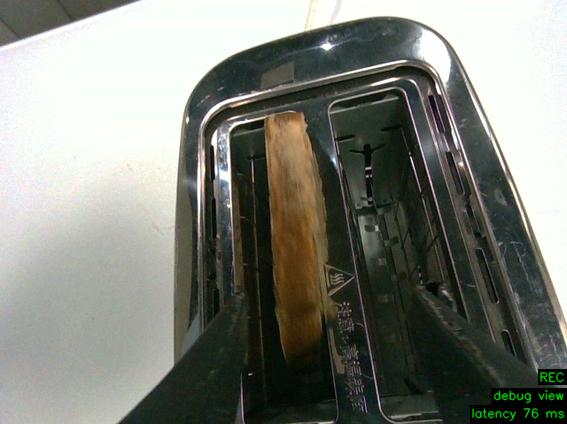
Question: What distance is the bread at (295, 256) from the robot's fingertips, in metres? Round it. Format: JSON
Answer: {"value_m": 0.03}

